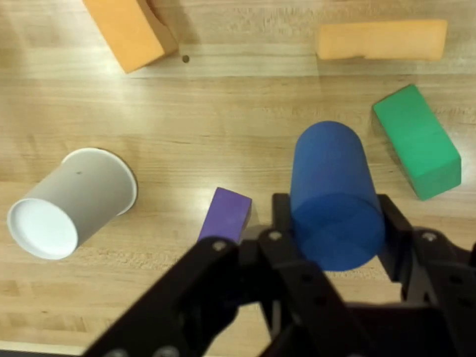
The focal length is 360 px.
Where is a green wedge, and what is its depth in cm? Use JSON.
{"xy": [419, 144], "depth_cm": 27.9}
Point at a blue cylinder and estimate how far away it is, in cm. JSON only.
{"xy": [332, 169], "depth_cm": 14.6}
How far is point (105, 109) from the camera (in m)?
0.339
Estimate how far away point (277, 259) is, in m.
0.109
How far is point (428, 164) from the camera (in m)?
0.274
